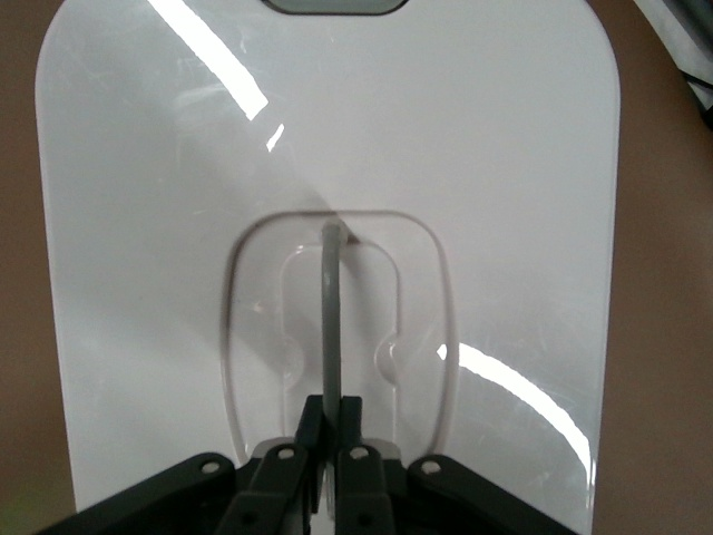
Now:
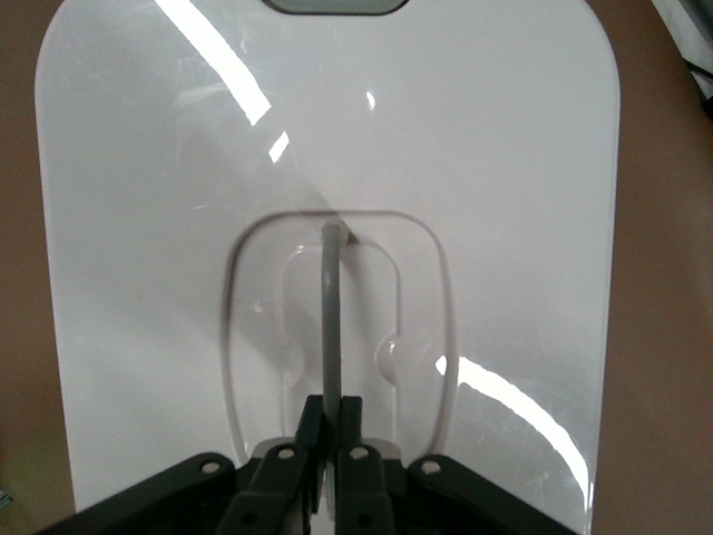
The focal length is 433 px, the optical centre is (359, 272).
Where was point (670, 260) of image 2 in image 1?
[677, 273]
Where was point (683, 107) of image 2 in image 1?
[682, 117]
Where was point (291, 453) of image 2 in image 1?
on the gripper
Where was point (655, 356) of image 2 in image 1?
[668, 372]
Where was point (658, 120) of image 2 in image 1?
[658, 132]
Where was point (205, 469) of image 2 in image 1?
on the gripper
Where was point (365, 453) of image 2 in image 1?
on the gripper
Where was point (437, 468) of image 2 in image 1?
on the gripper
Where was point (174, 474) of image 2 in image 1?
on the gripper
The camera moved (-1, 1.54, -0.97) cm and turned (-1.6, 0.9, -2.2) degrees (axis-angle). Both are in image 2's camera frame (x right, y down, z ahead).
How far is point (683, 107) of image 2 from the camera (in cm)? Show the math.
In image 1: (682, 117)
Lens distortion: small
Without the rotation = (682, 117) rotated by (1.6, -0.9, 2.2) degrees = (681, 118)
Disparity in y = 118 − 107 = 11 px
Pixels from centre = 118 − 272 = -154 px
Depth = (focal length × move down − pixels from centre × move ahead) ÷ disparity = (433 × 1.54 − (-154) × (-0.97)) ÷ 11 = (666.82 − 149.38) ÷ 11 = 517.44 ÷ 11 = 47.0 cm
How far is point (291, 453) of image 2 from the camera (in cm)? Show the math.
In image 1: it moves with the camera, so can't triangulate
Depth ≈ 11.8 cm
